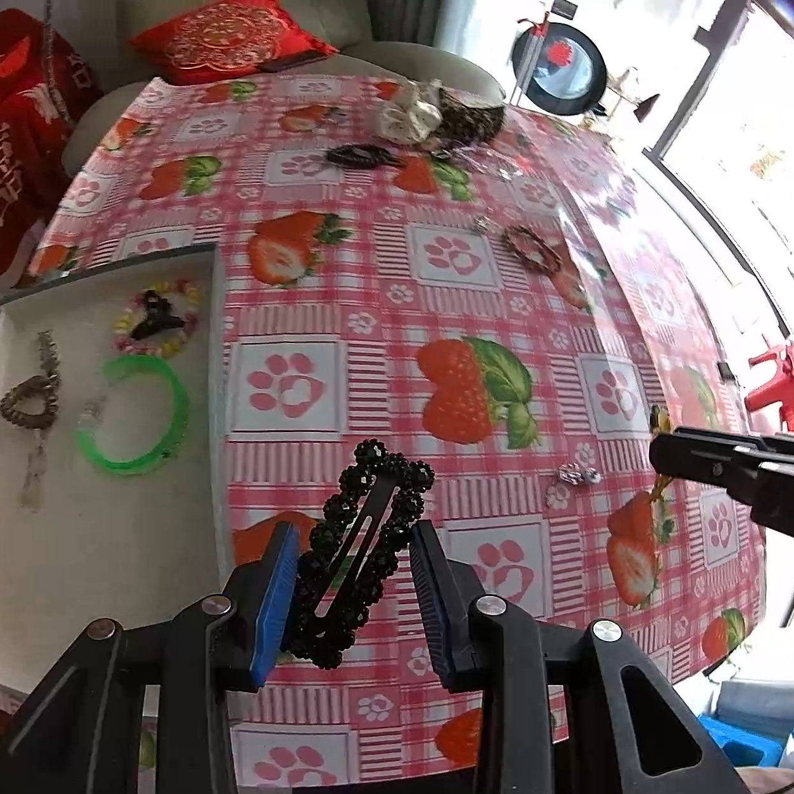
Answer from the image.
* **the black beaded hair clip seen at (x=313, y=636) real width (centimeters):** 2.8
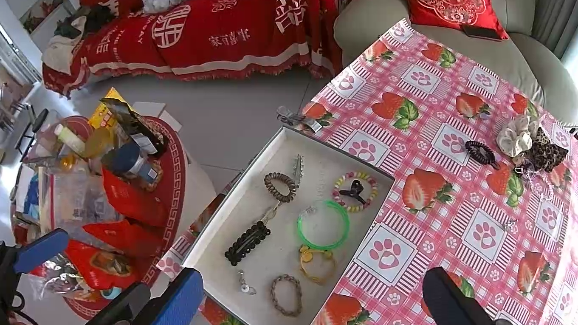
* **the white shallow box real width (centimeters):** 21.4
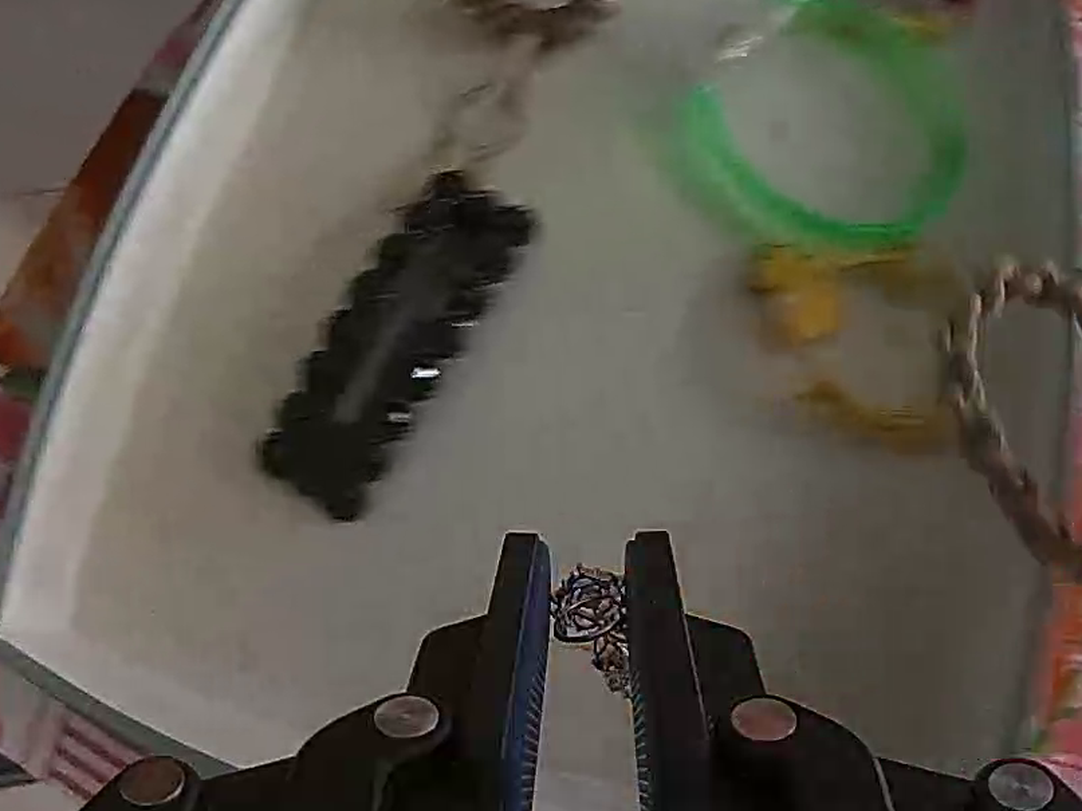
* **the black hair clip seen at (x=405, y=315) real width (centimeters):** 2.7
